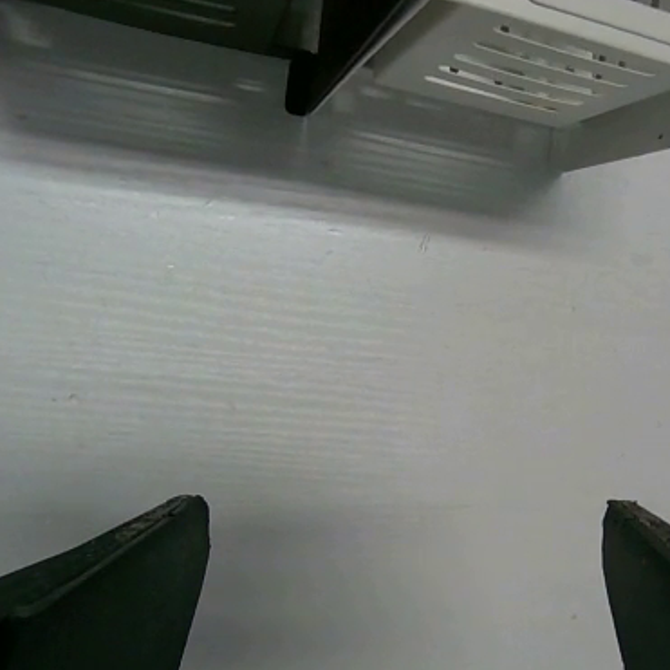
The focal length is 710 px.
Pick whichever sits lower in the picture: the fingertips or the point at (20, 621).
The point at (20, 621).

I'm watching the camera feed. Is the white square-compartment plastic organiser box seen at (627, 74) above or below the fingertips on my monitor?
Above.

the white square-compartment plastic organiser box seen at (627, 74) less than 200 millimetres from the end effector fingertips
Yep.

